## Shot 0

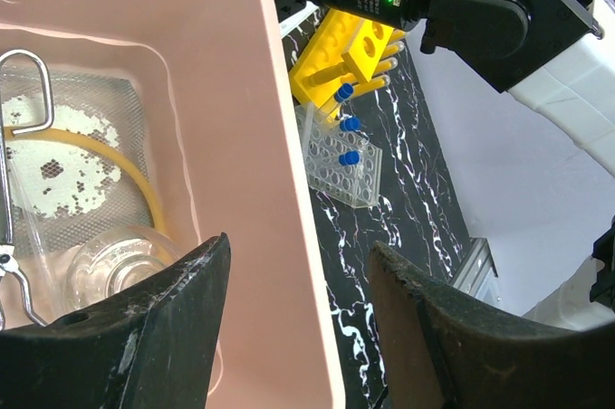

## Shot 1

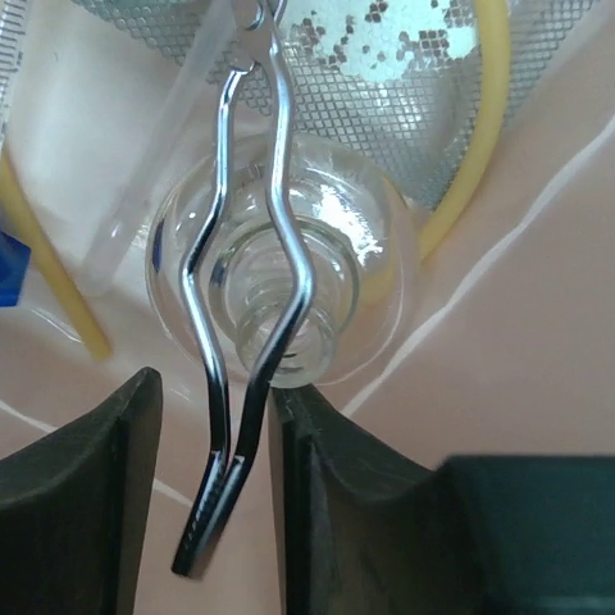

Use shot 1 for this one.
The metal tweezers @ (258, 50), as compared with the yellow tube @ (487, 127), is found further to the left in the image.
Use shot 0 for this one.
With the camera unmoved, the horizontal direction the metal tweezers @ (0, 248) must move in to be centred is right.
